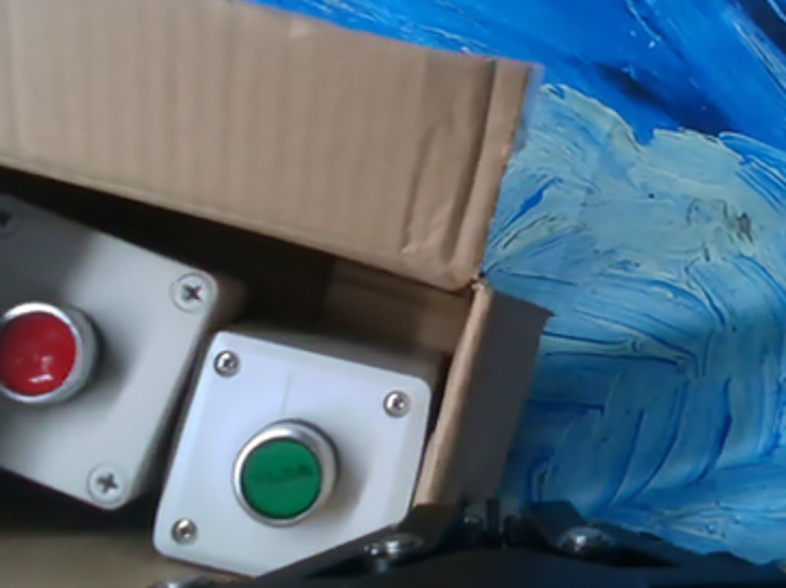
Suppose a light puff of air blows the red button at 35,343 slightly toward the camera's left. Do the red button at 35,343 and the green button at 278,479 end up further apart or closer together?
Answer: further apart
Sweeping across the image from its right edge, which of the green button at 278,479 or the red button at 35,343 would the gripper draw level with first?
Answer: the green button
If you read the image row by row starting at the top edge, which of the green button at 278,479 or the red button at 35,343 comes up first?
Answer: the red button
